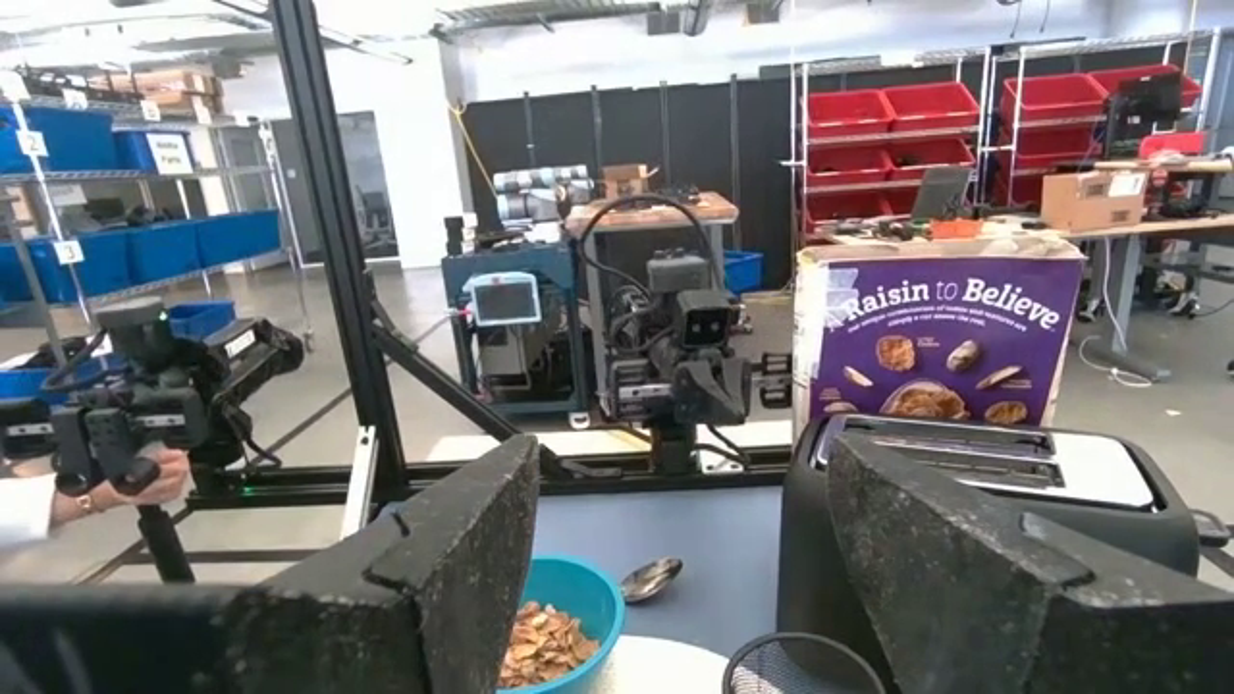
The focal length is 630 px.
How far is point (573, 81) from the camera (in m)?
4.795
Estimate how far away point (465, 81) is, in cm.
492.9
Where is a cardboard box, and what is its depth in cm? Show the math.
Pixel: (1094, 199)
Edges: (1094, 172), (1094, 230)
Apparent size = 230 - 172 = 58 px
Real size: about 25.4 cm
Depth = focal length * real size / apparent size = 630 * 25.4 / 58 = 275.9 cm
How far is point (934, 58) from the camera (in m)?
4.123
